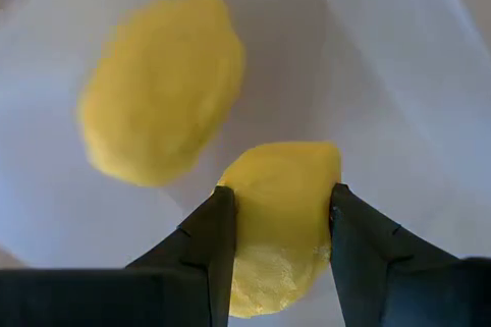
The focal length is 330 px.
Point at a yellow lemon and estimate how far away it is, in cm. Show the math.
Pixel: (160, 93)
Edge pixels: (105, 50), (222, 120)
Apparent span = sqrt((222 - 105)^2 + (120 - 50)^2) = 136 px
Actual span: about 4.2 cm
Distance from the camera = focal length * actual span / apparent span = 330 * 4.2 / 136 = 10.2 cm
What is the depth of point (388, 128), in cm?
15.6
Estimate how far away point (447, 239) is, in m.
0.18
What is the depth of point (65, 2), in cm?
12.6
